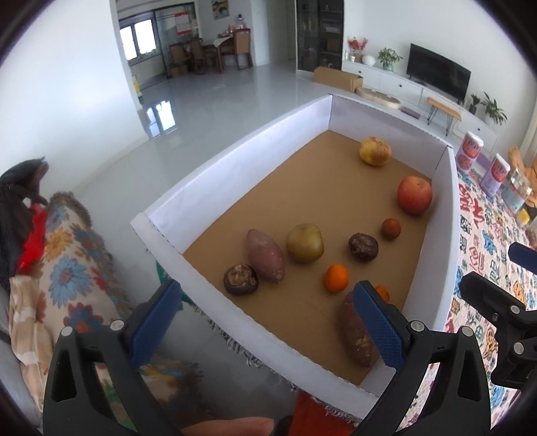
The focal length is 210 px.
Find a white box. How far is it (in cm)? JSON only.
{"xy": [194, 203], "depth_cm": 25.1}
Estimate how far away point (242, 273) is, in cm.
23.0
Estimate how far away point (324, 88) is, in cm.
225.7
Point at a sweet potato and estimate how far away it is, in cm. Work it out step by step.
Pixel: (265, 256)
Opposite edges: (248, 257), (282, 253)
Size in the image = sqrt((282 - 248)**2 + (257 - 253)**2) = 34 px
Real size ~ 4.0 cm
Depth = focal length * real size / size in the image = 210 * 4.0 / 34 = 24.7 cm
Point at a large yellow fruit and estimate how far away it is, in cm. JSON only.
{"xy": [375, 152], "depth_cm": 34.5}
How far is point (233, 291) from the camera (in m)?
0.23
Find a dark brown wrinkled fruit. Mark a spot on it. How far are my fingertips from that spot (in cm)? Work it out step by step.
Where the fingertips would meet: at (265, 276), depth ~ 13.1 cm
Dark brown wrinkled fruit: at (241, 280), depth ~ 22.6 cm
Forward = object depth - fingertip depth = 22.6 - 13.1 = 9.5 cm
Right of the fingertips ~ -2.7 cm
Down from the fingertips ~ 3.1 cm
Distance = sqrt(forward**2 + right**2 + down**2) = sqrt(9.5**2 + (-2.7)**2 + 3.1**2) = 10.4 cm
